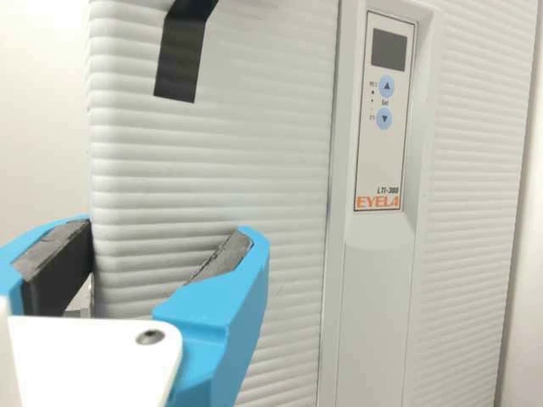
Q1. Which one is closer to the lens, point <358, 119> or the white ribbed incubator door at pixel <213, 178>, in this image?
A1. the white ribbed incubator door at pixel <213, 178>

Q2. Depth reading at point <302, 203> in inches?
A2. approximately 5.3in

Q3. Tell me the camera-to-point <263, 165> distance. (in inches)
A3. approximately 4.8in

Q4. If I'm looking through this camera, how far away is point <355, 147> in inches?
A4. approximately 5.6in

